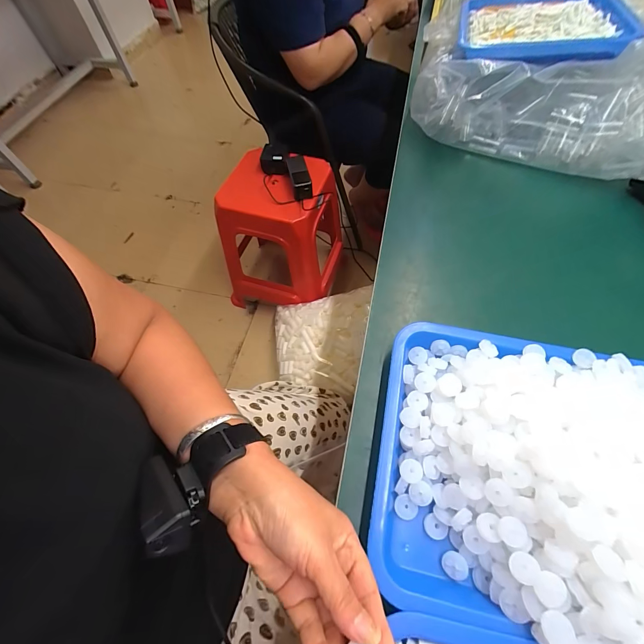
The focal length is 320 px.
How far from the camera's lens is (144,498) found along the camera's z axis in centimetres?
22.8

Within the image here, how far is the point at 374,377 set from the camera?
372 millimetres

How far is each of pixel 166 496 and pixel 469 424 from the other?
256 mm

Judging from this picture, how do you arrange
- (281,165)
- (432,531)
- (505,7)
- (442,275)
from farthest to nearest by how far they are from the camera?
(281,165) > (505,7) > (442,275) > (432,531)

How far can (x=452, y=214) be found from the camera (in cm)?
49.0

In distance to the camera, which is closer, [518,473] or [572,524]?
[572,524]

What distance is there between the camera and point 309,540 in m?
0.208

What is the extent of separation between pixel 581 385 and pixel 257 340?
106.3 cm

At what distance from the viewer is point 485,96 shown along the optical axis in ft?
1.665

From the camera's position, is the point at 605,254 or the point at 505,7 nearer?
the point at 605,254

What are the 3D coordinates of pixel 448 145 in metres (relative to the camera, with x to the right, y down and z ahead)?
(0.240, -0.332, 0.599)

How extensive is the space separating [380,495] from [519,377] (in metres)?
0.180

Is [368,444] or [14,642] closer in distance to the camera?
[14,642]

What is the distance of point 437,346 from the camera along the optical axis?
14.50 inches

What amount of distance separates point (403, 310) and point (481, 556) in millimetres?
260

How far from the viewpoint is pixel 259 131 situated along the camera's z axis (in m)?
2.192

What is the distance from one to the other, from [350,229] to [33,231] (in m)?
1.309

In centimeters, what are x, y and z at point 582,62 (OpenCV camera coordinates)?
(40.3, -40.0, 49.1)

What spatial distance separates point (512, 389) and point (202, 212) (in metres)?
1.747

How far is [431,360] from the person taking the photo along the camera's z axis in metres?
0.360

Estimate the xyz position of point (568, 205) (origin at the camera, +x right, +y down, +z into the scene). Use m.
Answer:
(0.390, -0.185, 0.503)

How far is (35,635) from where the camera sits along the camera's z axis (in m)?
0.184

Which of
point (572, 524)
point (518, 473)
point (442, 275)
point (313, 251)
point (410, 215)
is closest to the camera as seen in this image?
point (572, 524)
